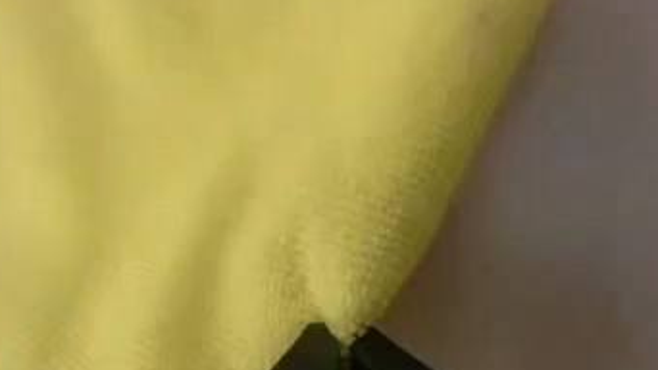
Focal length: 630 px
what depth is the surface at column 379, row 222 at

11.3 cm

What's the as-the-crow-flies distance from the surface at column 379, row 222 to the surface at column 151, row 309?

6.1 cm

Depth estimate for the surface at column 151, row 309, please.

14.0 cm

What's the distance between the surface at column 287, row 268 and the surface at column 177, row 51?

7.3 cm

